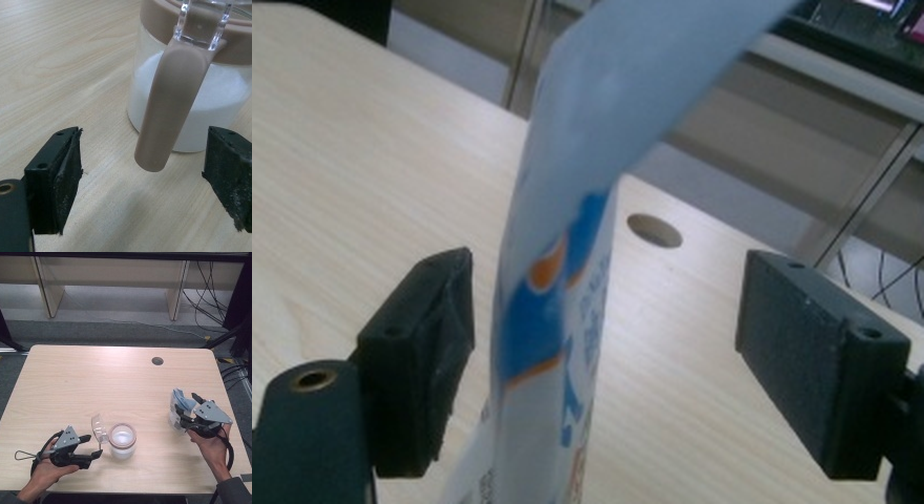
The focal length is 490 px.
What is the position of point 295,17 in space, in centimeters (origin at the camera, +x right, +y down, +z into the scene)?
(-34.4, -27.7, 55.2)

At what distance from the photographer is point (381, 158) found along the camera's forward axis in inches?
14.41

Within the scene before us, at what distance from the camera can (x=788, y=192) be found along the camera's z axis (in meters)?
1.345

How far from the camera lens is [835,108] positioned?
121.8 cm

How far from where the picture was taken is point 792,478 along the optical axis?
0.251m

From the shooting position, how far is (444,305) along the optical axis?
3.09 inches

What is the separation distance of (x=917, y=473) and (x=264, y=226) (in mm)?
307

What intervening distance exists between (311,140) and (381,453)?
35.3 centimetres

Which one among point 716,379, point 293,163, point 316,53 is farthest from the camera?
point 316,53

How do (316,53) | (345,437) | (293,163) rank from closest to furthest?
(345,437) → (293,163) → (316,53)

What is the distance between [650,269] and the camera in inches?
14.37

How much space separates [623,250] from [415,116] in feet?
0.777

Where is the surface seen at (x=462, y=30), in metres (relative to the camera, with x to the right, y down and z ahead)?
(-0.392, -0.688, 1.491)

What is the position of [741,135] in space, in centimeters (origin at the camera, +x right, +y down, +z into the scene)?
(40.8, -31.1, 133.2)

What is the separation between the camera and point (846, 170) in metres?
1.263

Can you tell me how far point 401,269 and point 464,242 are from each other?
0.167 ft

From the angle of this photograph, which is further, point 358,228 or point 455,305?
point 358,228

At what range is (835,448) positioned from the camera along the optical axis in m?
0.075

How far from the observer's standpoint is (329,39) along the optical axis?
0.527 metres

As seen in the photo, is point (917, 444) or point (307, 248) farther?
point (307, 248)

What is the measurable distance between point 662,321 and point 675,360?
0.034 meters

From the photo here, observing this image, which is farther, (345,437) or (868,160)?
(868,160)

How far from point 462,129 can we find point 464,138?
2.1cm
